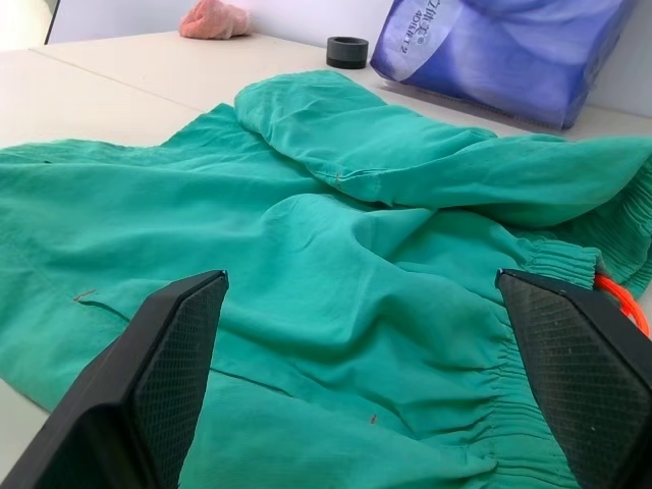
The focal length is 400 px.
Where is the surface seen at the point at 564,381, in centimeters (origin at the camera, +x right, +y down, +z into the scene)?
(4.6, 2.6, 7.5)

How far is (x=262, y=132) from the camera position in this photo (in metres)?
0.304

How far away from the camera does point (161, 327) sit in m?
0.069

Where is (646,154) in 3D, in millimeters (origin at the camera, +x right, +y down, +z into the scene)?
(157, -43, 190)

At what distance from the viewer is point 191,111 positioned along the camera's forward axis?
0.411 m

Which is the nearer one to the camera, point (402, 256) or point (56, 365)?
point (56, 365)

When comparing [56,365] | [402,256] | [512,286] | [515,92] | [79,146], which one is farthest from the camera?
[515,92]

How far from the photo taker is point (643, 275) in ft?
0.701

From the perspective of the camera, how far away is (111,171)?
0.778ft

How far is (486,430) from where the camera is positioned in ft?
0.428

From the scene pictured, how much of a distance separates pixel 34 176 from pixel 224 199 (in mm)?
110

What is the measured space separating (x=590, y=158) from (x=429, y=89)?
1.054ft

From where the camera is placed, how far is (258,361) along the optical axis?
0.151 m

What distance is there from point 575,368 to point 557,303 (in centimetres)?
1.2

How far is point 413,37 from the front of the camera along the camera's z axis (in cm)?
46.6

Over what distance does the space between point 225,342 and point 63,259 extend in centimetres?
9.7

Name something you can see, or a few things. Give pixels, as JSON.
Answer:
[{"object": "waistband", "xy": [530, 409]}, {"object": "small orange tag", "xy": [621, 300]}]

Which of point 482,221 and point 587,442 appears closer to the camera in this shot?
point 587,442
